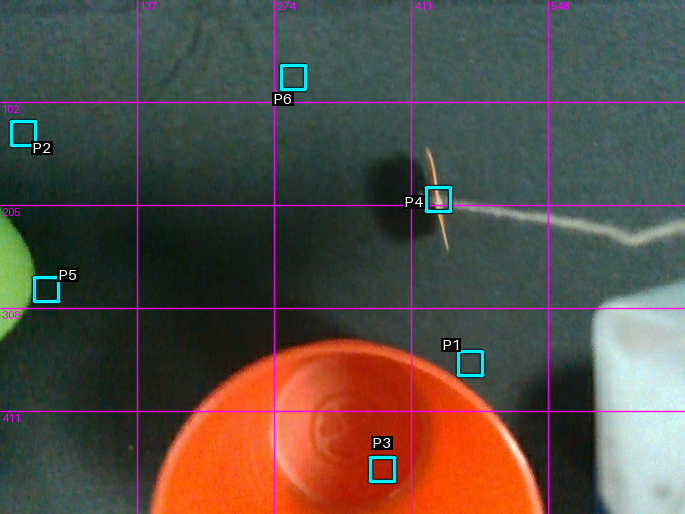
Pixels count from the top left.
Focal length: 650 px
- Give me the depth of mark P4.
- 212 mm.
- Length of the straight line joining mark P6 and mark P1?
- 109 mm.
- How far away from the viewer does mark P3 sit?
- 210 mm.
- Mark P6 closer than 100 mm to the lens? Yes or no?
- No.
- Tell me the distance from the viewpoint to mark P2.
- 214 mm.
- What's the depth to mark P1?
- 211 mm.
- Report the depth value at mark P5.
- 214 mm.
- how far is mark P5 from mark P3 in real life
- 124 mm.
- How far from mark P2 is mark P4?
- 137 mm.
